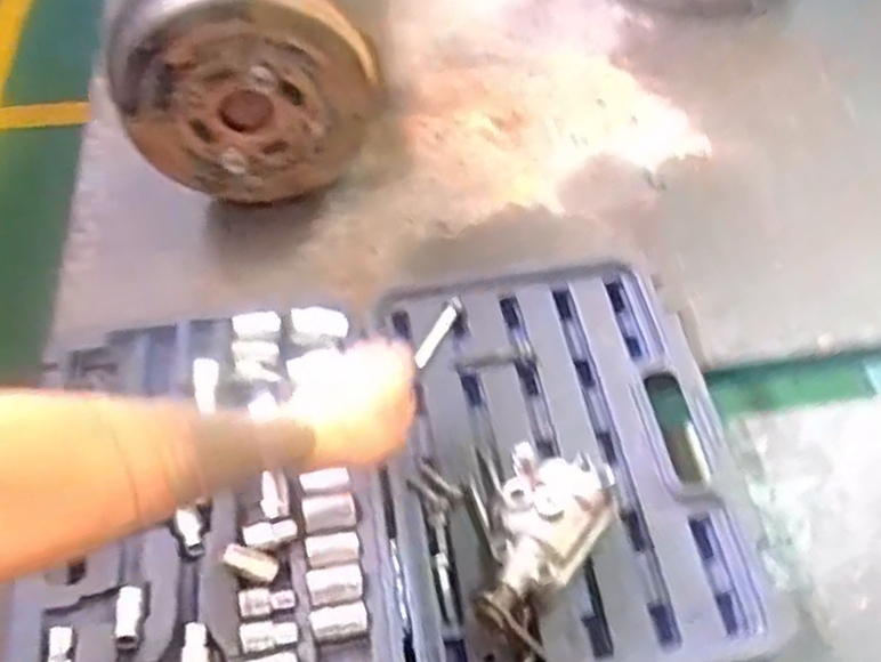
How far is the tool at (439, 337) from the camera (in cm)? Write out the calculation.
Edge pixels: (459, 300), (416, 367)
True span parallel to the image plane ≈ 7.2 cm
Apparent span = √((459 − 416)² + (367 − 300)²) = 80 px
Focal length ≈ 880 px
Depth = focal length × true span / apparent span = 880 × 7.2 / 80 = 79.2 cm
